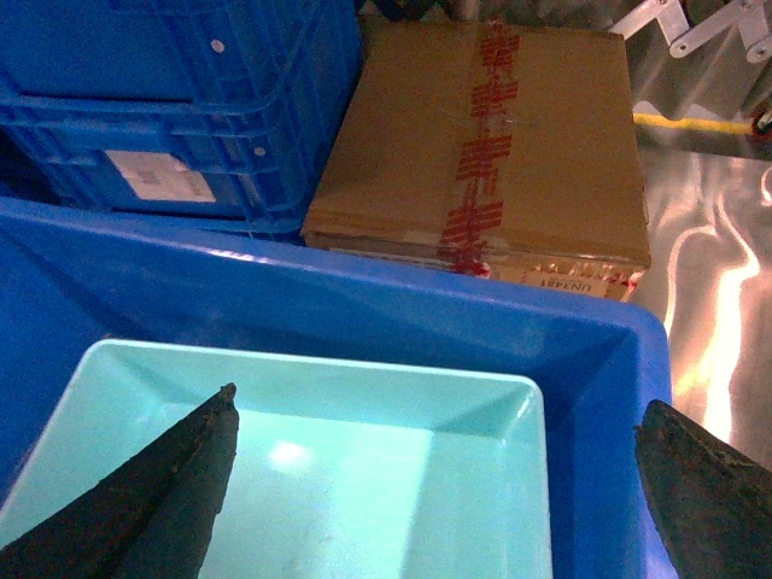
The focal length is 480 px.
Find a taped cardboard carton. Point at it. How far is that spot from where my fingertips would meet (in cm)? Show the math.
Where the fingertips would meet: at (437, 407), depth ≈ 10.1 cm
Taped cardboard carton: at (496, 133), depth ≈ 62.6 cm
Forward = object depth − fingertip depth = 62.6 − 10.1 = 52.5 cm
Right of the fingertips ≈ 12.4 cm
Down from the fingertips ≈ -23.8 cm
Distance = √(forward² + right² + down²) = √(52.5² + 12.4² + (-23.8)²) = 59.0 cm
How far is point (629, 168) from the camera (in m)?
0.587
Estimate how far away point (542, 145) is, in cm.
61.2
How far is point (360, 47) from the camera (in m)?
0.735
